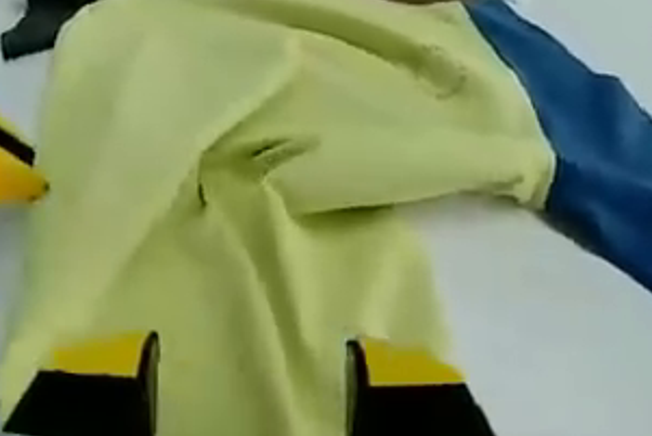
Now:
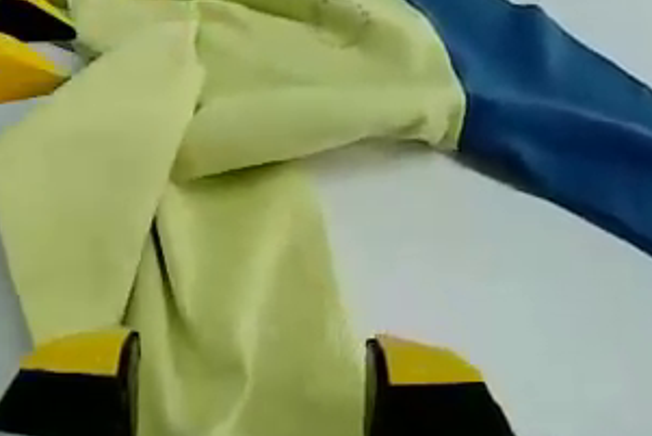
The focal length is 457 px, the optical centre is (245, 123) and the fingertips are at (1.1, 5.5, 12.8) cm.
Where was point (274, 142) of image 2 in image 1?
[385, 184]
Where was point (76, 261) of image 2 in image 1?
[169, 280]
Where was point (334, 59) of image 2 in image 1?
[433, 108]
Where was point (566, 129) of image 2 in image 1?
[636, 200]
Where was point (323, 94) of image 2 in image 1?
[424, 142]
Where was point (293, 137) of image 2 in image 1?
[396, 182]
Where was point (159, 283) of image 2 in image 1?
[269, 312]
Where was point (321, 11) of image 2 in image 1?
[421, 59]
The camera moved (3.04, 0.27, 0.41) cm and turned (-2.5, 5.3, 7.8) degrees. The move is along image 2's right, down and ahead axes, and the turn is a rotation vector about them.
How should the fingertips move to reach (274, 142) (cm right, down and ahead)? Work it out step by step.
Match in image 1: (385, 184)
Lens distortion: too large to triangulate
Estimated depth: about 18.3 cm
Right of the camera = (x - centre x) * depth / focal length = (274 - 245) * 18.3 / 457 = 1.2 cm
Down from the camera = (y - centre y) * depth / focal length = (142 - 123) * 18.3 / 457 = 0.8 cm
Offset = (right, down, depth) - fingertips = (1.2, 0.8, 18.3) - (1.1, 5.5, 12.8) = (0.1, -4.7, 5.5) cm
Would closing now pinch that exact spot? no
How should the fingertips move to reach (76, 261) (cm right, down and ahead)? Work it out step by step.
Match in image 1: (169, 280)
Lens distortion: too large to triangulate
Estimated depth: about 14.7 cm
Right of the camera: about -5.9 cm
Down from the camera: about 4.8 cm
Offset = (right, down, depth) - fingertips = (-5.9, 4.8, 14.7) - (1.1, 5.5, 12.8) = (-7.0, -0.7, 1.9) cm
Would closing now pinch that exact spot? no
